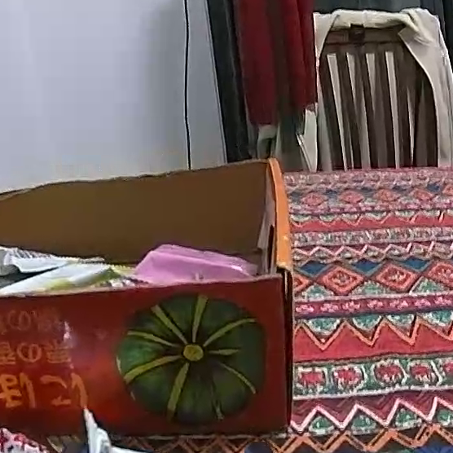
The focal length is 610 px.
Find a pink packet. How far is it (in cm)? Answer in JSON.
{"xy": [168, 263], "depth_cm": 33.0}
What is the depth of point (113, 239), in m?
0.456
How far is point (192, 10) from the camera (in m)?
1.775
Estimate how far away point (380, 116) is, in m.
1.520
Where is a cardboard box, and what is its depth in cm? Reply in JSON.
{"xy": [177, 358], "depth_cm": 23.7}
